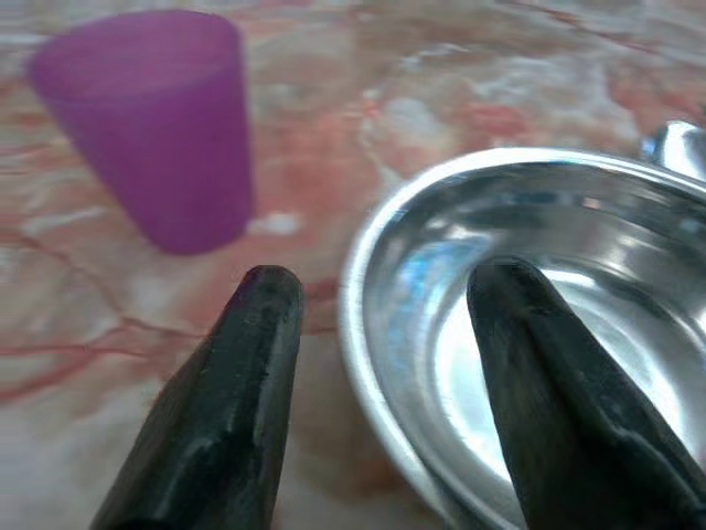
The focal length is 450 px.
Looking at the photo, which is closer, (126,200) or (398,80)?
(126,200)

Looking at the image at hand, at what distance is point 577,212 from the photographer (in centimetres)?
17.6

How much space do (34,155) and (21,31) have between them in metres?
0.223

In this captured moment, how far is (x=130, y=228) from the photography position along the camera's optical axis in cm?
21.4

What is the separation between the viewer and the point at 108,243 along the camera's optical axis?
0.207 meters

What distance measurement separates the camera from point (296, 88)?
30.3 centimetres

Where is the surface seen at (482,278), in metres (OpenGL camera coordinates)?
(0.028, -0.002, -0.099)

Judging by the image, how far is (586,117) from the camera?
0.277 meters

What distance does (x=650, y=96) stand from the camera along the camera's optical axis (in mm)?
295

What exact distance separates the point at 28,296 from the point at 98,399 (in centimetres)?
6.6

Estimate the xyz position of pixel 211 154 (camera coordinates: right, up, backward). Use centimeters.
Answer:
(-5.4, 4.3, -16.5)

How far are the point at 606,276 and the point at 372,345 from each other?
0.354ft

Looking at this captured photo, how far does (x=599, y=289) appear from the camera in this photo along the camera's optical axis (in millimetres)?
179

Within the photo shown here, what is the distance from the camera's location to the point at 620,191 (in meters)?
0.168

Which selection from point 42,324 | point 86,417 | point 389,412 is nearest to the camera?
point 389,412

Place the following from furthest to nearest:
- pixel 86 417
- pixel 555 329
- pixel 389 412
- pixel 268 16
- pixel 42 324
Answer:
pixel 268 16 → pixel 42 324 → pixel 86 417 → pixel 389 412 → pixel 555 329

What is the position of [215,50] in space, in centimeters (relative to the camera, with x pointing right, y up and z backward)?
(-5.3, 8.3, -16.8)

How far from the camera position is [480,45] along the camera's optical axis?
35.2 cm

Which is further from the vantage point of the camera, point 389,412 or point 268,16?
point 268,16

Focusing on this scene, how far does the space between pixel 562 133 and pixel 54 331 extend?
10.93 inches

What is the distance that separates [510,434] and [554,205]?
0.123 metres

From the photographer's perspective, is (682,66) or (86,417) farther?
(682,66)

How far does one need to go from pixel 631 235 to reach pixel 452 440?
0.105 meters
